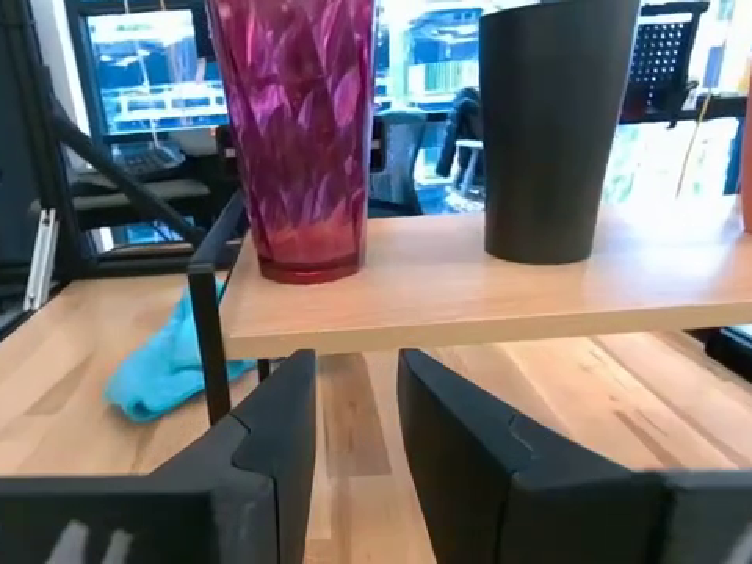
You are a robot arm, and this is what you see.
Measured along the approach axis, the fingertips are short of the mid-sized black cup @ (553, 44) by 6.3 inches.
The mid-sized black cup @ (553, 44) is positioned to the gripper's right.
